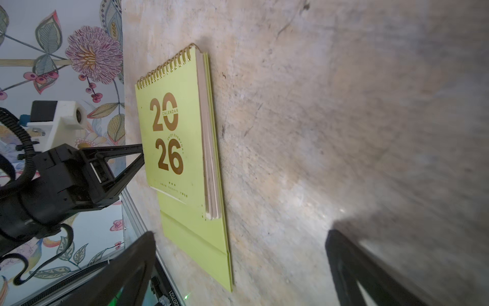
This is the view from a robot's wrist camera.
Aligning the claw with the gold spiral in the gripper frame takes 6.0 cm left and 8.2 cm up.
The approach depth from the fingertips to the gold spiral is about 10.6 cm.
